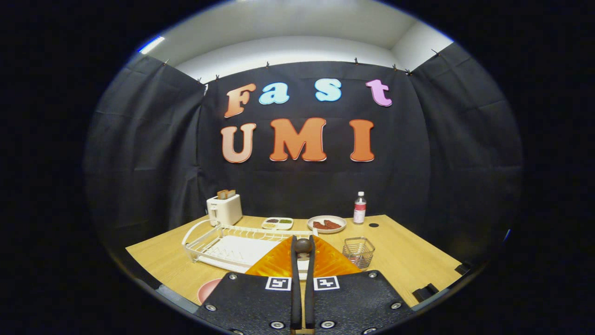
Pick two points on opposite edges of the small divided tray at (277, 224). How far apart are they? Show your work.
Actual span ≈ 15.8 cm
Edges: (262, 223), (293, 223)
Apparent span = 293 - 262 = 31 px
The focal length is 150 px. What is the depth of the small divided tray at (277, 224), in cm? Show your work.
Depth = focal length · actual span / apparent span = 150 · 15.8 / 31 = 76.5 cm
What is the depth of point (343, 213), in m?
0.897
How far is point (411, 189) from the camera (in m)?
0.824
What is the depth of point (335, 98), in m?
0.898
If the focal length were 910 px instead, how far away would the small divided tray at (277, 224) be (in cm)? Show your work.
Depth = focal length · actual span / apparent span = 910 · 15.8 / 31 = 463.8 cm
